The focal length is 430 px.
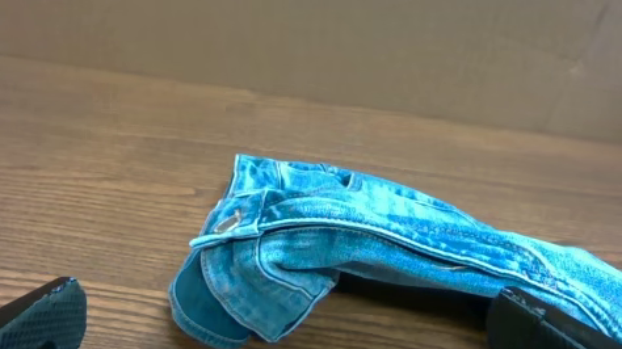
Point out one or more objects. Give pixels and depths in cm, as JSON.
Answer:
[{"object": "brown cardboard wall", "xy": [289, 5], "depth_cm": 53.6}]

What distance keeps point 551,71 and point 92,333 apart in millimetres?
619

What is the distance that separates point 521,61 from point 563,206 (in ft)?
0.704

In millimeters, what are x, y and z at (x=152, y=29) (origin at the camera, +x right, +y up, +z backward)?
(-214, 196, -555)

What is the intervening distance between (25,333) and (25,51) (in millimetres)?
647

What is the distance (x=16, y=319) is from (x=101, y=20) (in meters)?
0.579

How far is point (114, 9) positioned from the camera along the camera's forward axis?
540 mm

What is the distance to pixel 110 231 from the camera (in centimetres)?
33.6

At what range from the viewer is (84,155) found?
415 millimetres

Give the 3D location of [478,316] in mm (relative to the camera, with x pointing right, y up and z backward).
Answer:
(124, -105, -328)

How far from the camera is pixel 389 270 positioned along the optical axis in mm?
250

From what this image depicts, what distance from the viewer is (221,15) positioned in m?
0.543

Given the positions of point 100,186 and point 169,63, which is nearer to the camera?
point 100,186

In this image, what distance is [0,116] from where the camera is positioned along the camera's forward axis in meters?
0.449

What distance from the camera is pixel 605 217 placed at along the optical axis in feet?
1.563

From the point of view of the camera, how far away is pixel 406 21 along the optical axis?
0.549 meters

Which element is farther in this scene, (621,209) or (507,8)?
(507,8)

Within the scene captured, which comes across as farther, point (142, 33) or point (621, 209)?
point (142, 33)
